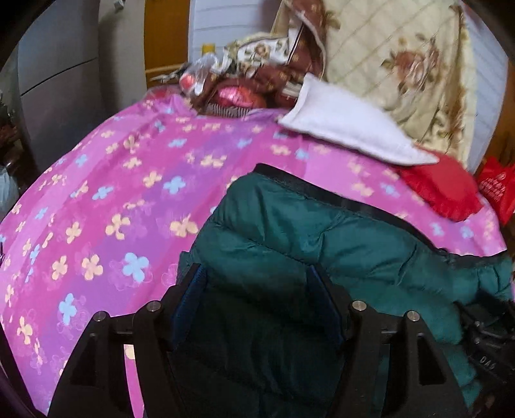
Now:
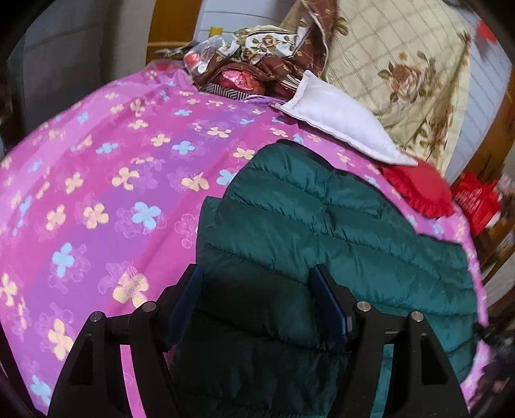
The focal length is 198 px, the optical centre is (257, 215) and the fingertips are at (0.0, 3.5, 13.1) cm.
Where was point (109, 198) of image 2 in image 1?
[103, 249]
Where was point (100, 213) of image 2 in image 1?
[95, 265]
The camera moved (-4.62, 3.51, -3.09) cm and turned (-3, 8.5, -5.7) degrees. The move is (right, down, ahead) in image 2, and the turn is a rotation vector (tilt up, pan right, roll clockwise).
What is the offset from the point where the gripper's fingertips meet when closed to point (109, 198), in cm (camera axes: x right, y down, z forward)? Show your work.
Same point in image 1: (103, 249)
Lens distortion: too large to triangulate
Estimated depth ≈ 20.4 cm
Right of the camera ≈ -19.2 cm
Down from the camera ≈ -2.2 cm
From the fingertips = (right, down, depth) - fingertips = (-19.2, -2.2, 20.4) - (0.0, 3.5, 13.1) = (-19.2, -5.7, 7.3) cm
Is that point where the fingertips would close? no
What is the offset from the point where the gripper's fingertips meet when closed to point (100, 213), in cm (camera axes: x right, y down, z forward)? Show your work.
Same point in image 1: (95, 265)
Lens distortion: too large to triangulate
Estimated depth ≈ 18.7 cm
Right of the camera ≈ -19.4 cm
Down from the camera ≈ -0.2 cm
From the fingertips = (right, down, depth) - fingertips = (-19.4, -0.2, 18.7) - (0.0, 3.5, 13.1) = (-19.4, -3.7, 5.6) cm
Is that point where the fingertips would close? no
